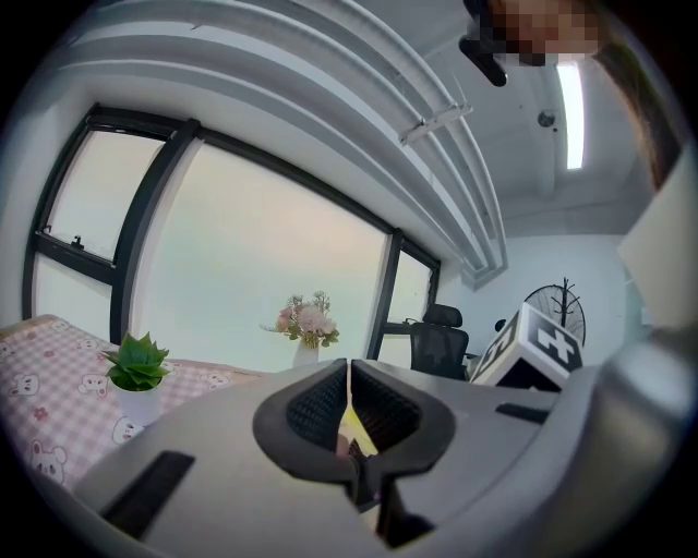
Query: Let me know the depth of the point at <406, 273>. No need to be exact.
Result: 1633 mm
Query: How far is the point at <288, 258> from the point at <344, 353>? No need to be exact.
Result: 828 mm
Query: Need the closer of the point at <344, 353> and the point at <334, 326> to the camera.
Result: the point at <334, 326>
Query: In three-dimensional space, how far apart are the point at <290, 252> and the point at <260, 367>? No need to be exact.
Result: 744 mm
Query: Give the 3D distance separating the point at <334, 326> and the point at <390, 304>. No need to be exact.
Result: 1149 mm
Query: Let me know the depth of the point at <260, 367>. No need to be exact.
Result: 862 mm
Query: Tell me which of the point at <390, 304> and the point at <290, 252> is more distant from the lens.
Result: the point at <390, 304>
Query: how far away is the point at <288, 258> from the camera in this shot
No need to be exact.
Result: 974 mm
